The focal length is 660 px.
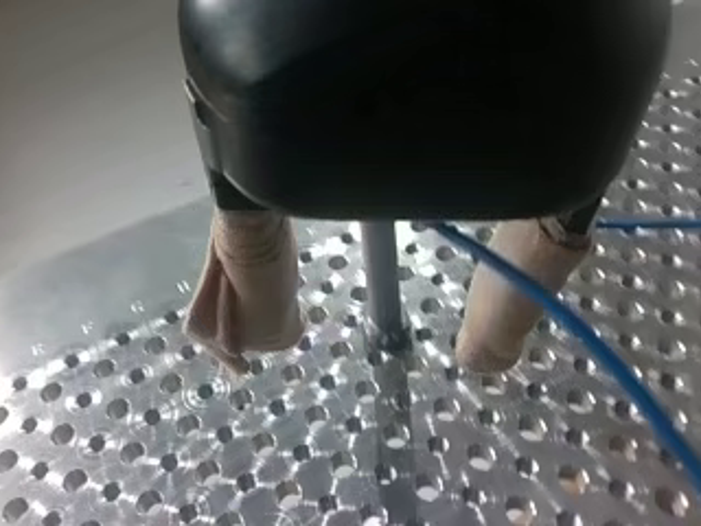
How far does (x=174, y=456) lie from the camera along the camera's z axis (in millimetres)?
224

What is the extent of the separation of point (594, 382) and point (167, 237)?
7.33 inches

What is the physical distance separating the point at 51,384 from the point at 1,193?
52.06 inches

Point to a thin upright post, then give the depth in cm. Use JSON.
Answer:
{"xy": [380, 272], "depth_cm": 22.2}

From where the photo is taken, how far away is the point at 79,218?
1.338 metres

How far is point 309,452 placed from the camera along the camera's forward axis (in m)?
0.220

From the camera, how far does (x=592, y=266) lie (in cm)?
26.2

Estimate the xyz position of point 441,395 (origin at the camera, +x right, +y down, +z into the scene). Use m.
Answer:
(0.032, 0.046, 0.230)

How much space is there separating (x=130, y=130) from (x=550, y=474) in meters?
1.480

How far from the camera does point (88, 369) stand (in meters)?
0.252

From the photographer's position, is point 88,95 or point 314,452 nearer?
point 314,452

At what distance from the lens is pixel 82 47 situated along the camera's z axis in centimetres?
179.6

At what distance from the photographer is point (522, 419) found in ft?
0.726

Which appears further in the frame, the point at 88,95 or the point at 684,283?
the point at 88,95

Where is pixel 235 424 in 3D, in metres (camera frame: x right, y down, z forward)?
(-0.040, 0.056, 0.230)

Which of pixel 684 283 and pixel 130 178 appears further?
pixel 130 178

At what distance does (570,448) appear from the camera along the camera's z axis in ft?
0.697

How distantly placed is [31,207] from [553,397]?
1.361 meters
